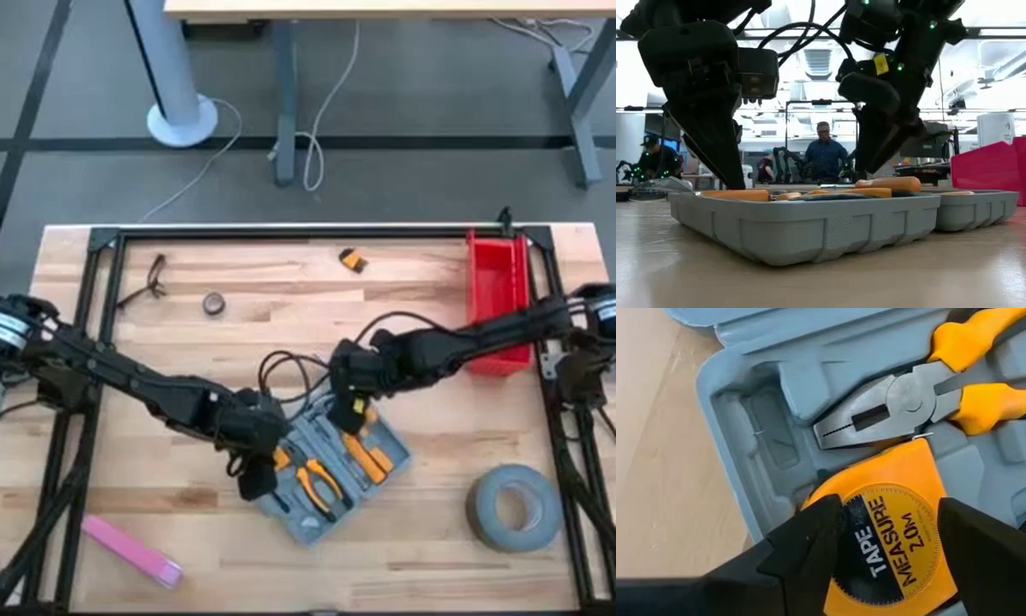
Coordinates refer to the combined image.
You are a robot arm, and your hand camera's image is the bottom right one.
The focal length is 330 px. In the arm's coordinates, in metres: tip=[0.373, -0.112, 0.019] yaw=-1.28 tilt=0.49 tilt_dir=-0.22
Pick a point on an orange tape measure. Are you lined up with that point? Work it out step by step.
Orange tape measure: at (886, 537)
Spot straight below the gripper: (894, 511)
Error right in the picture ≈ -0.005 m
Error up in the picture ≈ -0.007 m
Picture right, in the arm's axes = (cos(yaw), sin(yaw)) = (cos(-1.28), sin(-1.28)) = (0.287, -0.958)
Picture up, in the arm's axes = (-sin(yaw), cos(yaw)) = (0.958, 0.287)
Move = error right × picture right + error up × picture up = -0.005 × (0.287, -0.958) + (-0.007) × (0.958, 0.287) = (-0.008, 0.003) m
Goal = tip + move = (0.373, -0.112) + (-0.008, 0.003) = (0.365, -0.109) m
Distance to move = √((-0.008)² + 0.003²) = 0.009 m
Lined up (within 0.02 m)? 0.009 < 0.02, so yes
